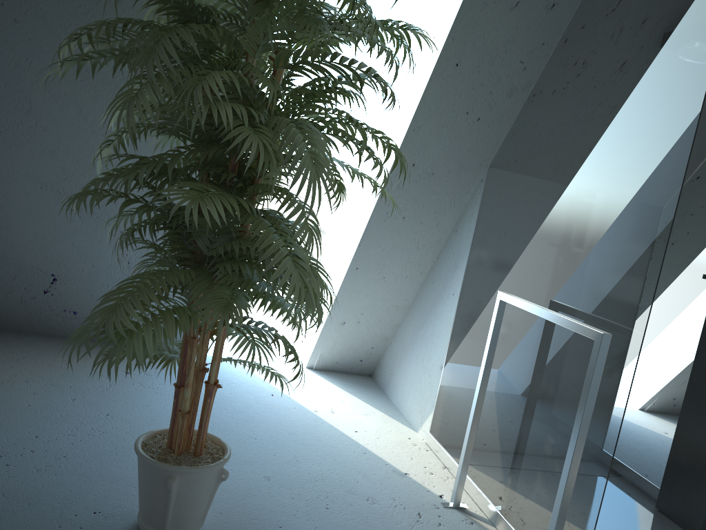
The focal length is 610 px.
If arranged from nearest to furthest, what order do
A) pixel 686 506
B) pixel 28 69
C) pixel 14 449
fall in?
1. pixel 14 449
2. pixel 28 69
3. pixel 686 506

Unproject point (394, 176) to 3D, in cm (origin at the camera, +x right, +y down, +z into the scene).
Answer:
(19, -41, 286)

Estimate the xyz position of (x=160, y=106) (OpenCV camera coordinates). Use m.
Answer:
(-0.44, -0.36, 1.40)

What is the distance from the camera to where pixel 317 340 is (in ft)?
12.0

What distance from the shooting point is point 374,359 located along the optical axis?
3843 millimetres

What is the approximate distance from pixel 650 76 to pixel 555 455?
1.24 meters

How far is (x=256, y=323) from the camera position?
180 cm

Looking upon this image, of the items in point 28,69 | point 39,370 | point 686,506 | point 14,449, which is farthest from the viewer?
point 39,370

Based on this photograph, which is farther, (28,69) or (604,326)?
(28,69)

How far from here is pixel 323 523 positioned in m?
2.07

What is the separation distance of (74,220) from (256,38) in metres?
1.71

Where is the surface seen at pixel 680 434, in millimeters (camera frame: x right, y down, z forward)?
(1453, 750, 2709)

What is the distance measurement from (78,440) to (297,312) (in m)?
1.26

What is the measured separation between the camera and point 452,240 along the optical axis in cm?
310

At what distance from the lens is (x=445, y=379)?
2915 millimetres

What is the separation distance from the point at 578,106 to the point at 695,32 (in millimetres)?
519

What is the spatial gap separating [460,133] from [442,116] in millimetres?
127

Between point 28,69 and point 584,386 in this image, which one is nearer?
point 584,386

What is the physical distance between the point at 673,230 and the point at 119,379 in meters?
2.84

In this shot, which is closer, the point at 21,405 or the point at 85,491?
the point at 85,491

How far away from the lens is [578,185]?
215 cm

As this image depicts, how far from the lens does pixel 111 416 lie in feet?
8.43

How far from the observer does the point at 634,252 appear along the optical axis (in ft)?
5.98
